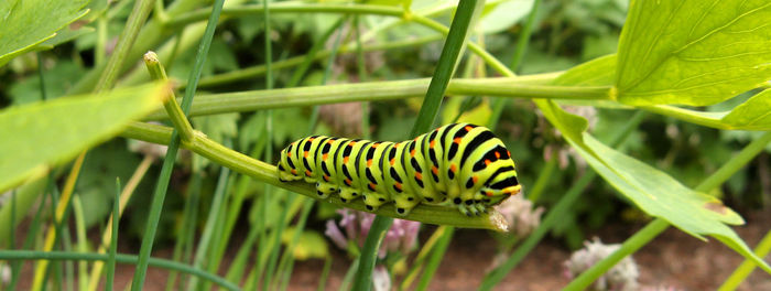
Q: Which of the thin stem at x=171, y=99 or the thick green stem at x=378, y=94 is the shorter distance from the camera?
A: the thin stem
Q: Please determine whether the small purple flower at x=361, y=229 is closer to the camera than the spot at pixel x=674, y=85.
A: no
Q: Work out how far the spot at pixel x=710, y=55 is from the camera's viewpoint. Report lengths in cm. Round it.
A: 15cm
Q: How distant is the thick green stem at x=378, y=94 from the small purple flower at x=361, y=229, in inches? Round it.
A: 3in
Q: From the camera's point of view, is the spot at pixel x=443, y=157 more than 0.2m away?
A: no
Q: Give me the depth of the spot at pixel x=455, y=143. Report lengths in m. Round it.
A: 0.15m
